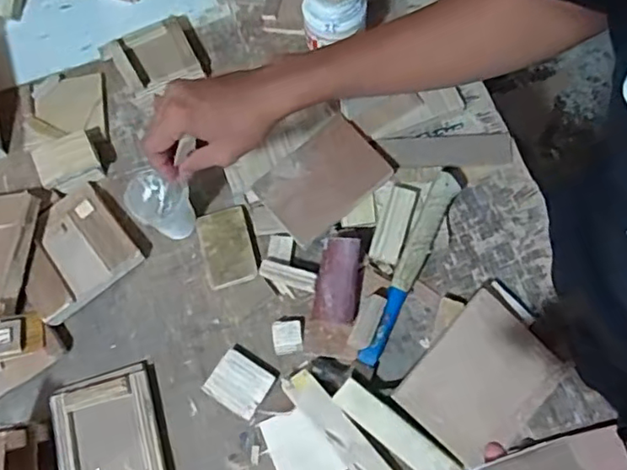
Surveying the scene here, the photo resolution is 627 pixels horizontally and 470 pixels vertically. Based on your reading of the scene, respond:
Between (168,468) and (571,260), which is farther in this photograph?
(168,468)

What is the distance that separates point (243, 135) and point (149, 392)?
33.2 centimetres

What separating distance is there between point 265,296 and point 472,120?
13.98 inches

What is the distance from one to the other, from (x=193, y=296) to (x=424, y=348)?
284 millimetres

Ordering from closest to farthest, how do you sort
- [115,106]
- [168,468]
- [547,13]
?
[547,13] → [168,468] → [115,106]

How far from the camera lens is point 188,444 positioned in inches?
25.93

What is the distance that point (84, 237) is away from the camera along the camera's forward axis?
72.0 centimetres

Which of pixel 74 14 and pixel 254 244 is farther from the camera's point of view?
pixel 74 14

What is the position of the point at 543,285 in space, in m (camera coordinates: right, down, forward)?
(0.278, 0.061, 0.690)

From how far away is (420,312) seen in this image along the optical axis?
27.25 inches

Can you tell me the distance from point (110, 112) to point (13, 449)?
44.0 cm

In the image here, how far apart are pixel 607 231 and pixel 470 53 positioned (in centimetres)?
18.7

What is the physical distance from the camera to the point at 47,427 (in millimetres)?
663

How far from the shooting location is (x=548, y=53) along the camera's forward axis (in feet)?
1.625

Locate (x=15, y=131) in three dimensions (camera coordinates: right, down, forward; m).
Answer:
(-0.404, -0.140, 0.802)

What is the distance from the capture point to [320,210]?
2.309 feet

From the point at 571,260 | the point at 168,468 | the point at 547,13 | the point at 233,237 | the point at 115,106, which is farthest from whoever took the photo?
the point at 115,106

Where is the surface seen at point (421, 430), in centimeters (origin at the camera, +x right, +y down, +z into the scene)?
(11.7, 21.2, 62.3)

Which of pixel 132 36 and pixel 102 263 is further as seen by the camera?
pixel 132 36

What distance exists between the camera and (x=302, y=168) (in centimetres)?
71.5

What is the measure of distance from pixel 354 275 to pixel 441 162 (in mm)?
198

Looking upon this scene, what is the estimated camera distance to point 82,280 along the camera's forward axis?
0.706 m

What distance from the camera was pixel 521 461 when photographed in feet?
1.142
